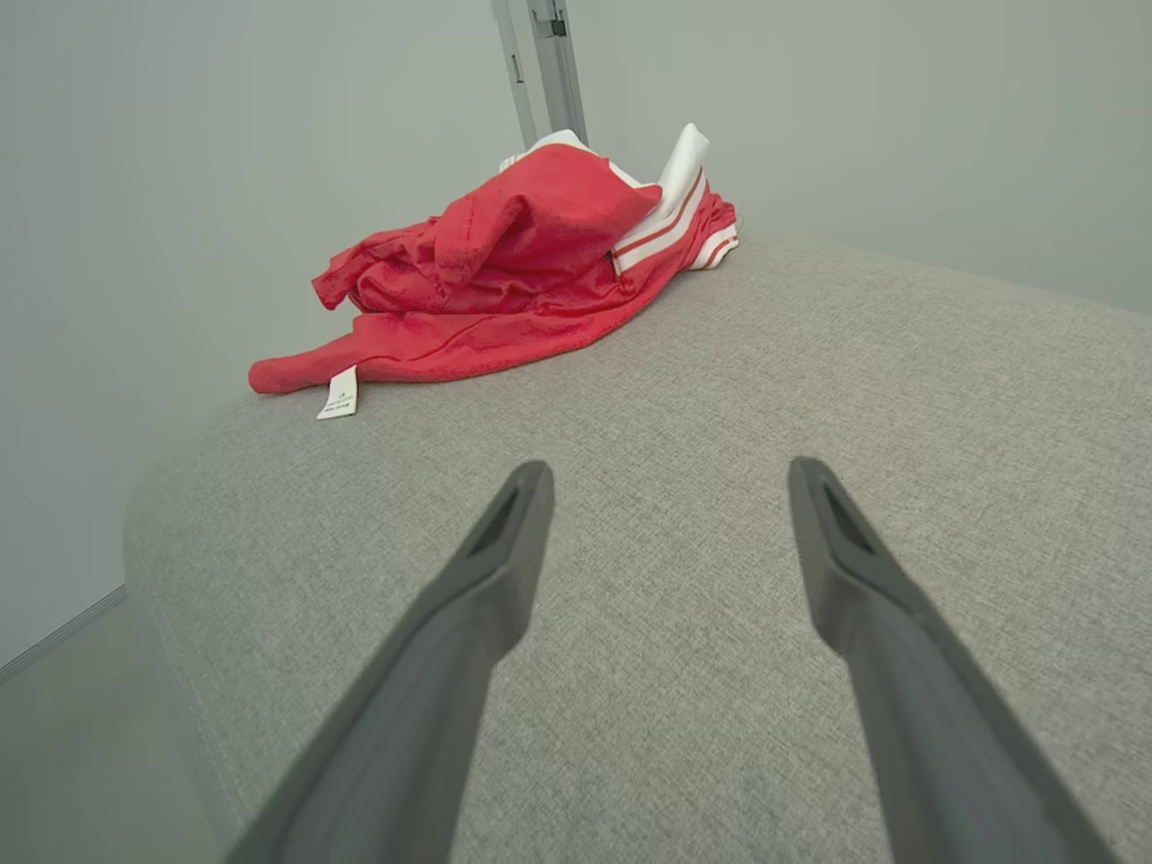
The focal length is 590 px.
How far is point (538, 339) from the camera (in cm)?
35.7
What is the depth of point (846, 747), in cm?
17.1
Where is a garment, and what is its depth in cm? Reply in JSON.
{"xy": [486, 289], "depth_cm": 35.3}
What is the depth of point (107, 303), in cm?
57.1
